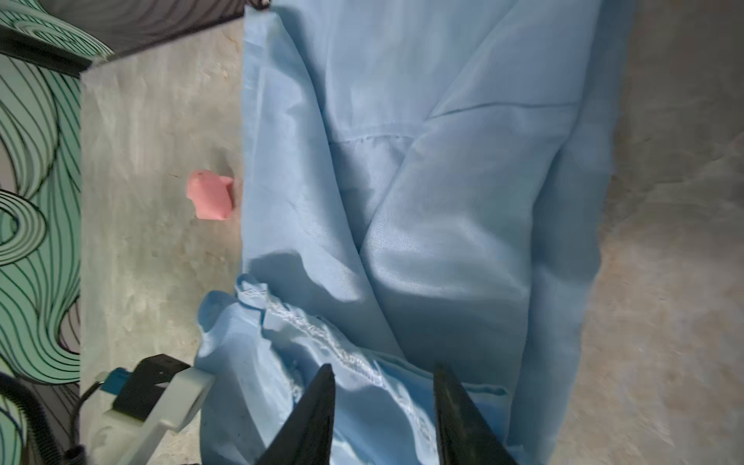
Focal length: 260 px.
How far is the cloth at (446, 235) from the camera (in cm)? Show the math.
Physical span ~ 22.5 cm
Opposite edges: (241, 208), (598, 255)
Apparent span = sqrt((598 - 241)**2 + (255 - 208)**2) = 360 px
Distance = focal length * physical span / apparent span = 260 * 22.5 / 360 = 16.2 cm
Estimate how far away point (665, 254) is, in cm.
11.6
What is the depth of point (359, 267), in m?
0.16
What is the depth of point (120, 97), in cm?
36.2
